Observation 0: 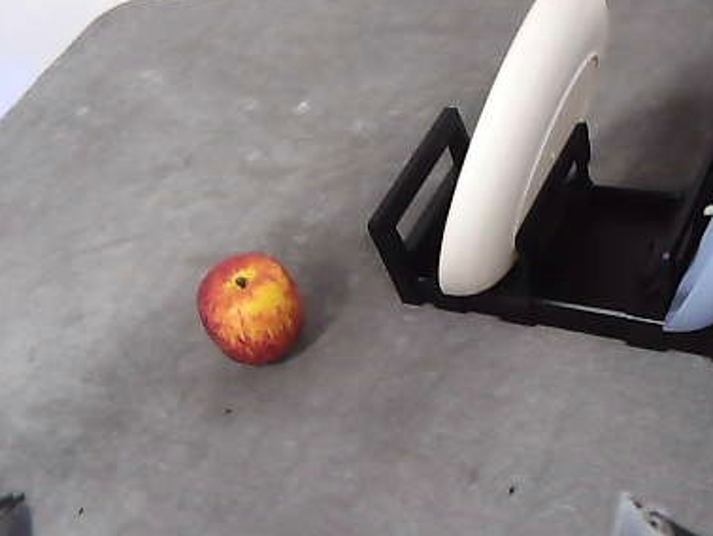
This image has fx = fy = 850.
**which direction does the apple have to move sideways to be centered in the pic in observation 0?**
right

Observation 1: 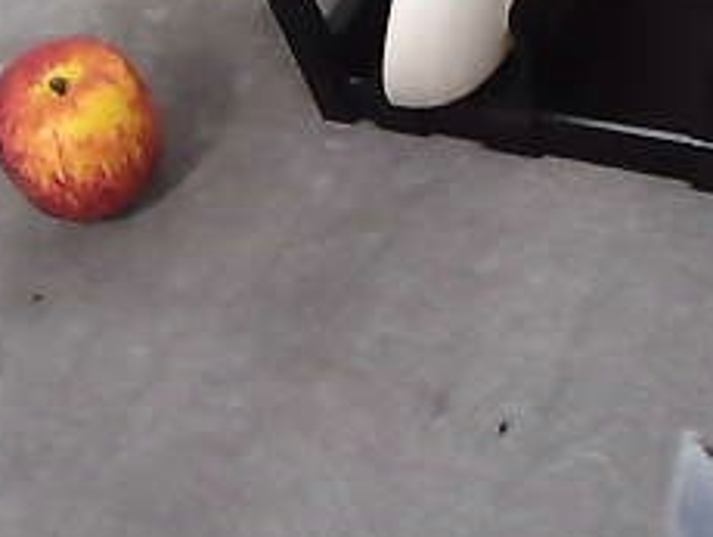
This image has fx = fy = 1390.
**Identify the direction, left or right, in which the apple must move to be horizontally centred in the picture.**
right

